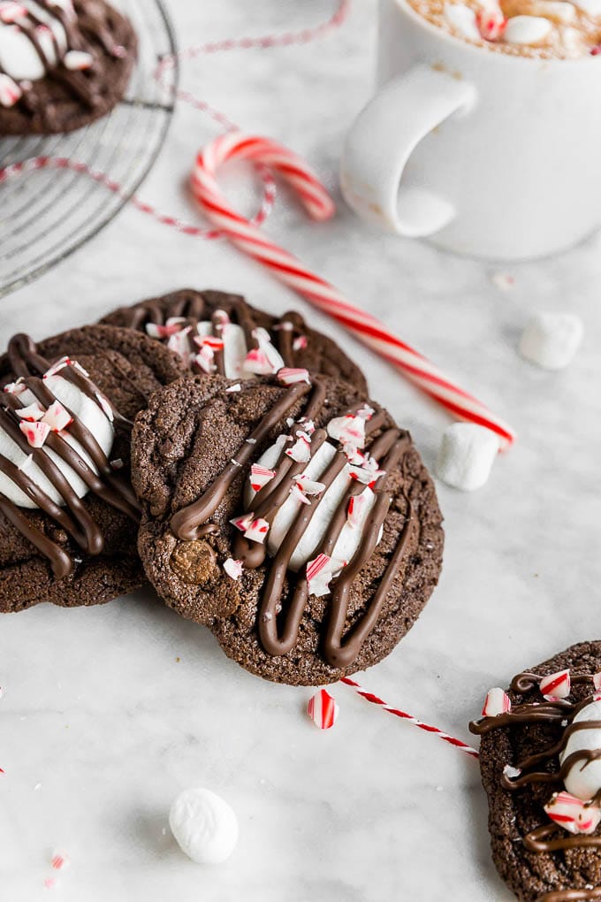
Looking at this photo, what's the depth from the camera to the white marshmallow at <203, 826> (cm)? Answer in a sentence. The white marshmallow at <203, 826> lies at roughly 33.0 centimetres from the camera.
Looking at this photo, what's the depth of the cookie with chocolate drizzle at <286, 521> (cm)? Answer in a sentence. The cookie with chocolate drizzle at <286, 521> lies at roughly 34.1 centimetres from the camera.
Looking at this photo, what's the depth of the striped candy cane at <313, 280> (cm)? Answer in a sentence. The striped candy cane at <313, 280> lies at roughly 42.8 centimetres from the camera.
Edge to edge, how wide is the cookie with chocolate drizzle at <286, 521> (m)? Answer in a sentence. To fit around the cookie with chocolate drizzle at <286, 521>, the fingers should spread 0.079 metres.
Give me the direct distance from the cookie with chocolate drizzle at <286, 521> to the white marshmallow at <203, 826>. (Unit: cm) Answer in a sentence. The straight-line distance between the cookie with chocolate drizzle at <286, 521> and the white marshmallow at <203, 826> is 7.0 centimetres.
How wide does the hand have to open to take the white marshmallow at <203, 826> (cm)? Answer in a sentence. Measured across, the white marshmallow at <203, 826> comes to 1.4 centimetres.
